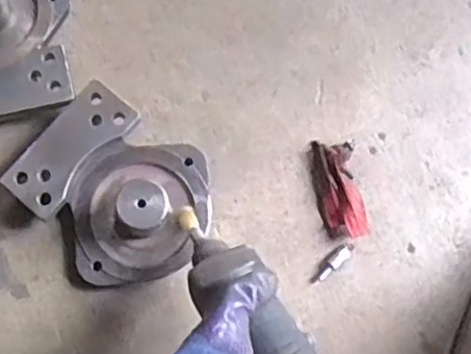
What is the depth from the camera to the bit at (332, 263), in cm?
67.4
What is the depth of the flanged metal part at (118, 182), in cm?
66.0
